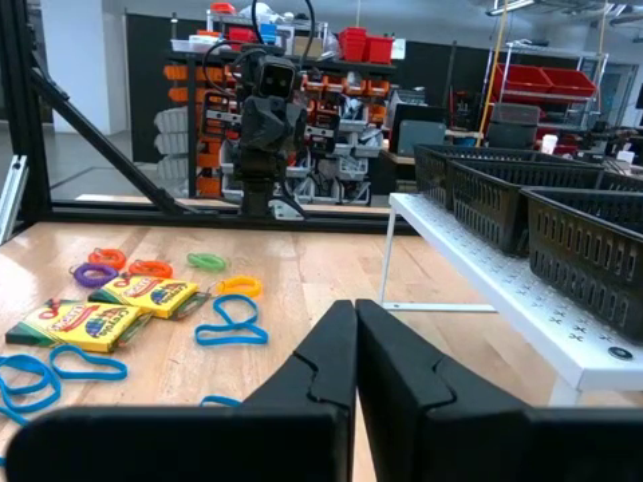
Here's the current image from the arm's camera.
Distance of pixel (460, 216) relative to pixel (228, 292) in cm? Digits only.
28.8
What's the distance to pixel (468, 331) from the camera position in cm? Digits only.
48.4
the depth at pixel (389, 442) in cm? Digits only.
7.3
